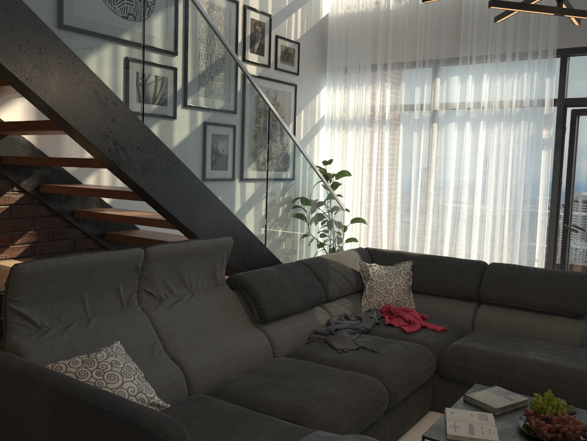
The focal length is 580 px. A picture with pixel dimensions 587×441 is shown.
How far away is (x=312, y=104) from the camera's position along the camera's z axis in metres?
6.23

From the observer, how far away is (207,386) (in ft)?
8.70

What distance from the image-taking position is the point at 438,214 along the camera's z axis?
18.6ft

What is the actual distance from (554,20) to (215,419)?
4.54 m

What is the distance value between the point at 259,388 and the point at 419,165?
3.87 m

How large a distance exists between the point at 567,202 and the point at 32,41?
4824 mm

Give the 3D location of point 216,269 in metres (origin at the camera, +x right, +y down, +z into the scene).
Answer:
(-0.42, 0.27, 3.14)

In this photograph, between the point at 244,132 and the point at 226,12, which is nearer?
the point at 244,132

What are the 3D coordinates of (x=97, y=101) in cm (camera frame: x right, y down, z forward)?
(-88, -53, 256)

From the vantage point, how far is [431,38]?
5604mm

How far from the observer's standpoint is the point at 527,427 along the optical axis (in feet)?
7.74

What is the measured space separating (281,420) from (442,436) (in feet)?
2.09

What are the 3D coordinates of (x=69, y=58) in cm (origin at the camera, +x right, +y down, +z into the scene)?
(-95, -69, 243)

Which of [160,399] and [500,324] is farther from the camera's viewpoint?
[500,324]

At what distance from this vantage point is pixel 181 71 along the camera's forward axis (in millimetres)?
3032

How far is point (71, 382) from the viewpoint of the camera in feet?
6.14

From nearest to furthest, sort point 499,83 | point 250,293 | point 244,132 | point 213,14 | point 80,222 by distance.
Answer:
1. point 250,293
2. point 244,132
3. point 80,222
4. point 213,14
5. point 499,83

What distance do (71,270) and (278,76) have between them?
3.79 metres

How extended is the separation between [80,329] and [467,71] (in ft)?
14.4

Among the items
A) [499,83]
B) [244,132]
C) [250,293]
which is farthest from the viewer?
[499,83]

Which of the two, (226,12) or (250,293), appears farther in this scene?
(226,12)

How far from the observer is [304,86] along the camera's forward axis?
6077mm

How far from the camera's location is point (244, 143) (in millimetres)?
3515
